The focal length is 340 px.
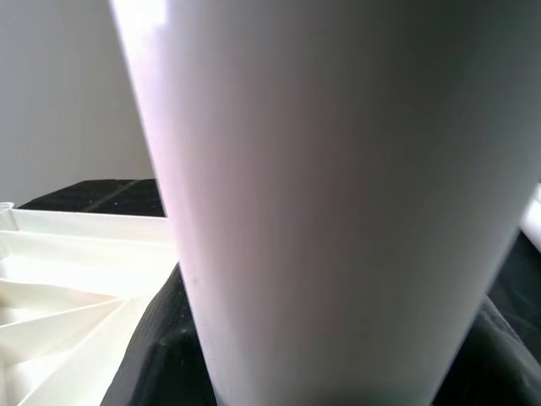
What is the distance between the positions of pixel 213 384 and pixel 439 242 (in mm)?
48

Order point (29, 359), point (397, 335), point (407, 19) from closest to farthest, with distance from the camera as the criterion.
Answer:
point (407, 19) < point (397, 335) < point (29, 359)

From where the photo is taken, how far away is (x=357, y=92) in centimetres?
4.1

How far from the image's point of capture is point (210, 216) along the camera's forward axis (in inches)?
2.09

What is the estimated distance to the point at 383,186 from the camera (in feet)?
0.151

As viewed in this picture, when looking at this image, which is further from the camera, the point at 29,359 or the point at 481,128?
the point at 29,359

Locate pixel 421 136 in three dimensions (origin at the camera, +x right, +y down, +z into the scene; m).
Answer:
(0.019, -0.008, 0.043)

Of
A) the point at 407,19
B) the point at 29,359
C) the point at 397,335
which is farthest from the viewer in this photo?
the point at 29,359

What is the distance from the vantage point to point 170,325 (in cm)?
6.2

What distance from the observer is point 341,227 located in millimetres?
49

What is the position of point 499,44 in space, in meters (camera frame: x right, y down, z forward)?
(0.027, -0.018, 0.040)

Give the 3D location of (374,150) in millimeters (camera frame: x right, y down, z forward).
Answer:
(13, -6, 44)

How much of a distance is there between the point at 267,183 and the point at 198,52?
1.9 centimetres

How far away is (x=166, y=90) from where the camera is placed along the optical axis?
4.8cm

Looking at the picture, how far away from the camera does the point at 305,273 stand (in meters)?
0.053

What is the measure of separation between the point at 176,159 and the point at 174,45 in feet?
0.054

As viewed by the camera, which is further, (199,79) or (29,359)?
(29,359)

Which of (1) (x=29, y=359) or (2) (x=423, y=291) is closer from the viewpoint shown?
(2) (x=423, y=291)

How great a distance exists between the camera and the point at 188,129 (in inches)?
1.92

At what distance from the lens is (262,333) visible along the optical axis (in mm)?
59
